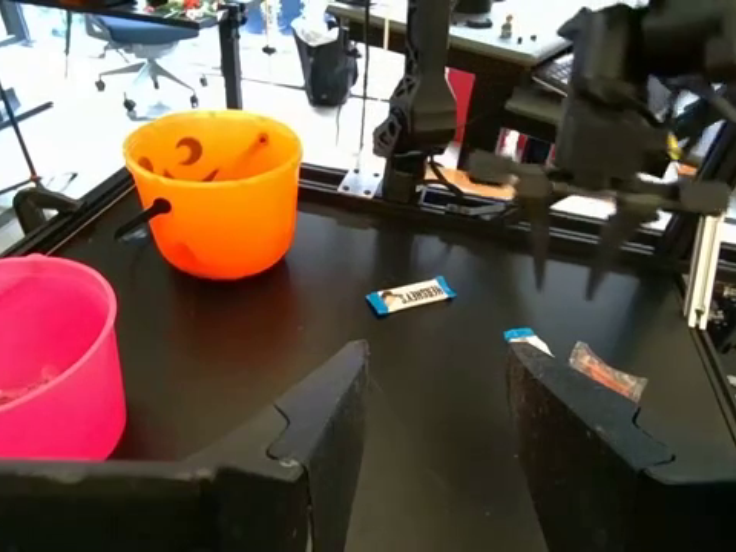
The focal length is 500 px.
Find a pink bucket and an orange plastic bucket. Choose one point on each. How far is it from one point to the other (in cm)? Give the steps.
Pink bucket: at (5, 327), depth ≈ 37.7 cm
Orange plastic bucket: at (212, 160), depth ≈ 58.2 cm
Difference across the image ≈ 20.0 cm
Depth difference = 58.2 - 37.7 = 20.5 cm
Straight-line distance = sqrt(difference across the image^2 + depth difference^2) = sqrt(20.0^2 + 20.5^2) = 28.6 cm
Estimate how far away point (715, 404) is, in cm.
47.1
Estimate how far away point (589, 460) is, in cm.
6.9
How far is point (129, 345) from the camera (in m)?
0.458
